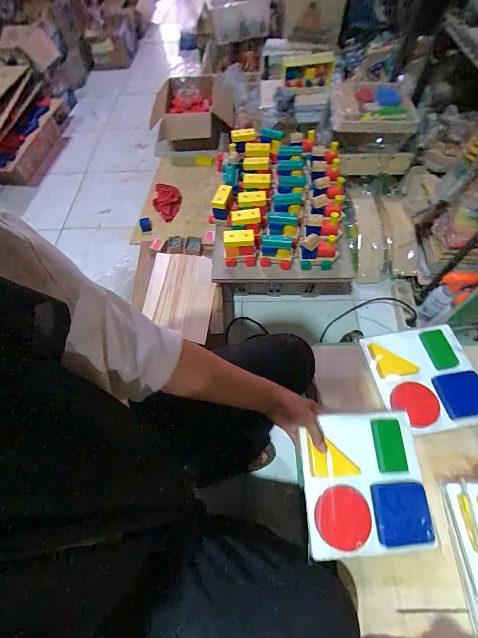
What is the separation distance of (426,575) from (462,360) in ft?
1.254

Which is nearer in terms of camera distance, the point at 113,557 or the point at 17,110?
the point at 113,557

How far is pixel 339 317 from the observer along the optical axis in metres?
1.056

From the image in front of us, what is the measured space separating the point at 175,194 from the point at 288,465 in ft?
3.844

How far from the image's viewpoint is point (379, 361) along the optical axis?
61.2 centimetres

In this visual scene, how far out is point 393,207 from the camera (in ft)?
3.614

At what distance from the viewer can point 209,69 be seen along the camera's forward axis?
6.568ft

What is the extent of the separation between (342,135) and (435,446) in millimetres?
1040

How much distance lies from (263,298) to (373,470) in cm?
71.1

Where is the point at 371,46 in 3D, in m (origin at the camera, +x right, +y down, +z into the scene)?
(0.569, -1.171, 1.271)

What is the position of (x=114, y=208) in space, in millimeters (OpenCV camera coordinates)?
(-590, -526, 1407)

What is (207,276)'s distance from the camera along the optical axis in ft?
3.064

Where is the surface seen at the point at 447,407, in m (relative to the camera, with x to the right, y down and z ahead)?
(0.405, 0.171, 0.574)

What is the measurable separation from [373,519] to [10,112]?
84.79 inches

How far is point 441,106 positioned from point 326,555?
4.775 ft

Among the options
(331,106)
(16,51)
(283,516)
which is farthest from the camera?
(16,51)

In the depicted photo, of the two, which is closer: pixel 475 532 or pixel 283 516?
pixel 475 532

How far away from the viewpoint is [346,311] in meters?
1.056

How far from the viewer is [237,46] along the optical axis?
5.391 feet

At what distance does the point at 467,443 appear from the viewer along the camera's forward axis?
54.0 centimetres

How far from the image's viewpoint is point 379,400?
23.19 inches

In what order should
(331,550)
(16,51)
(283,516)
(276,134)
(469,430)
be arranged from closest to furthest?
(331,550) → (469,430) → (283,516) → (276,134) → (16,51)

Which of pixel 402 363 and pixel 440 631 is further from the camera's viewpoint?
pixel 402 363
